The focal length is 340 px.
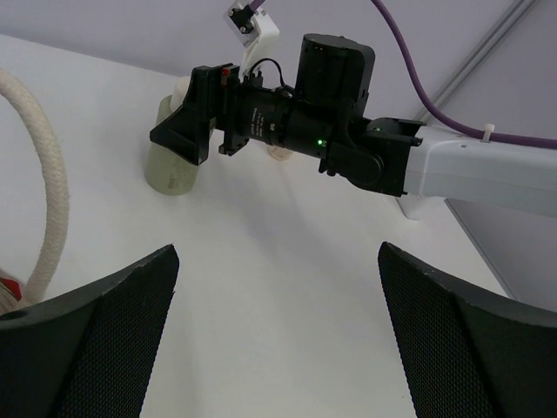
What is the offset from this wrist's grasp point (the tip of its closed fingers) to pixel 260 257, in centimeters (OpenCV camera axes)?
(-2.7, 4.6, 32.9)

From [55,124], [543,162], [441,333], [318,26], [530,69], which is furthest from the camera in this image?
[530,69]

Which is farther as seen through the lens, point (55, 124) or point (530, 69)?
point (530, 69)

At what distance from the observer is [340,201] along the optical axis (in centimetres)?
63.9

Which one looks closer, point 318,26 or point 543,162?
point 543,162

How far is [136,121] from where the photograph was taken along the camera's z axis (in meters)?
0.54

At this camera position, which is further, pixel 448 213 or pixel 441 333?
pixel 448 213

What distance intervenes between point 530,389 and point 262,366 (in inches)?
14.19

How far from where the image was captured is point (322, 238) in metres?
0.56

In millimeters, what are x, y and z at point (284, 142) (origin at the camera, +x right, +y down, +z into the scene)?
(3, -75, 369)

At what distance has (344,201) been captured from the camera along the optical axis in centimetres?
64.3

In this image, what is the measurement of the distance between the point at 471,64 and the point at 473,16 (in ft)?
0.42

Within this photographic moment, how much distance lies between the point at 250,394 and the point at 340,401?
0.11 meters

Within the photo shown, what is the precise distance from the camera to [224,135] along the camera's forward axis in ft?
1.23

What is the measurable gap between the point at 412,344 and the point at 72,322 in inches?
3.89

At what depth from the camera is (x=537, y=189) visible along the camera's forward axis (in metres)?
0.28

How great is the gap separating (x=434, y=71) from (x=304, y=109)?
0.69m

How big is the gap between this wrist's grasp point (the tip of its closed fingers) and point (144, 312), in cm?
5.9

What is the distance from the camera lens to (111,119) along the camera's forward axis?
51.7 cm

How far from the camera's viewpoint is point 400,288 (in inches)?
4.78

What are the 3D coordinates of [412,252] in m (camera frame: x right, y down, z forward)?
(0.247, 0.076, 0.640)

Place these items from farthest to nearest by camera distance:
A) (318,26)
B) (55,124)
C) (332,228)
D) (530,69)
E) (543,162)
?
1. (530,69)
2. (318,26)
3. (332,228)
4. (55,124)
5. (543,162)

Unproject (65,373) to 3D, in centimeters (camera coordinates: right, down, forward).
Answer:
(-4.7, 3.5, 7.3)

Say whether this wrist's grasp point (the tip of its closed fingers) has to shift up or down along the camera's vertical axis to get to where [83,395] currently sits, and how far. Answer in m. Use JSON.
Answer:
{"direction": "down", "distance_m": 0.026}

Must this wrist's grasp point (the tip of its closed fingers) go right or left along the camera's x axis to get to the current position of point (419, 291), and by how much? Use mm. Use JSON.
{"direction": "right", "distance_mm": 45}

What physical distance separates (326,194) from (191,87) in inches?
14.20

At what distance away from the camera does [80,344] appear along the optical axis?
78 mm
